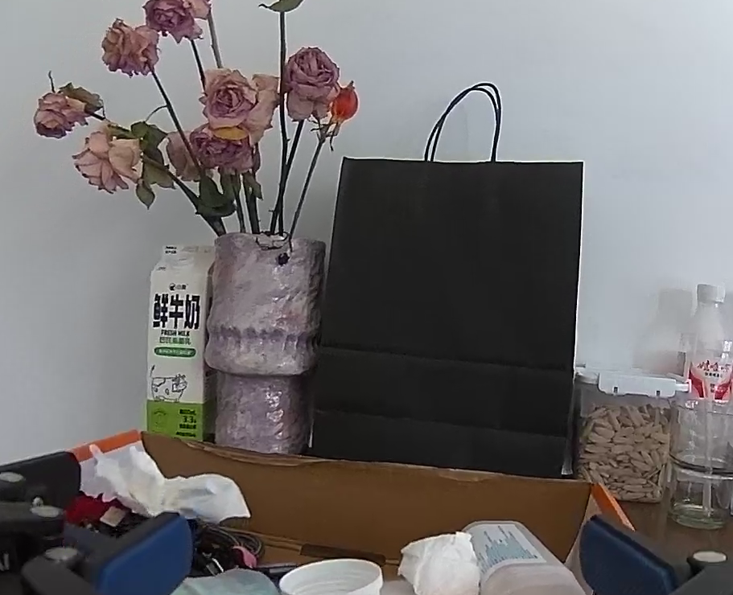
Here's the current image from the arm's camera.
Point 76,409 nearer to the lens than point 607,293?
no

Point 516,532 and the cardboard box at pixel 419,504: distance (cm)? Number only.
10.6

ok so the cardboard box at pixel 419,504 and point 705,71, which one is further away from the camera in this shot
point 705,71

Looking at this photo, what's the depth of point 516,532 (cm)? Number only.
27.0

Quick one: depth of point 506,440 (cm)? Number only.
54.6

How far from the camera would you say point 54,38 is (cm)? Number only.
86.1

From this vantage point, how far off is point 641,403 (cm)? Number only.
51.9

